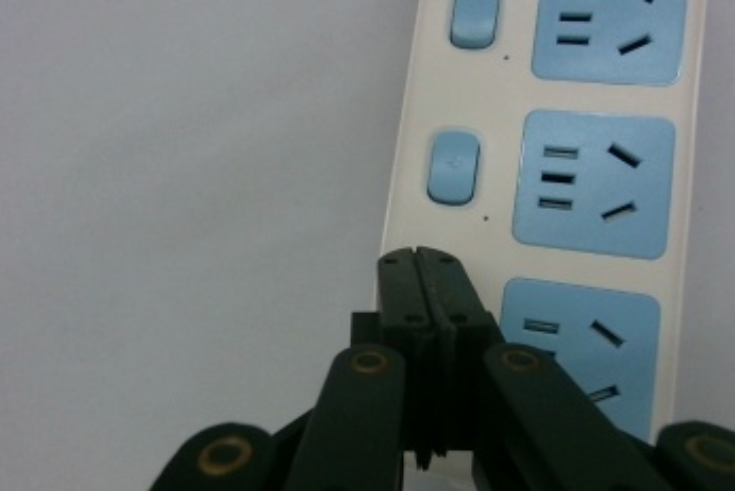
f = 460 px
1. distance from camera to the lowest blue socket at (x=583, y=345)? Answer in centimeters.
10.5 cm.
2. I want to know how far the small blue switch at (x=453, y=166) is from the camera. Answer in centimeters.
11.4 cm.
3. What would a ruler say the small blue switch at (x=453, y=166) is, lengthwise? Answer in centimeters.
1.9 cm.
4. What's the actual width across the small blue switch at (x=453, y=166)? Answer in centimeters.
1.1 cm.
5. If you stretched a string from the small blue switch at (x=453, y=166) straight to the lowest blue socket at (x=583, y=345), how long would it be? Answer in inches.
2.0 in.
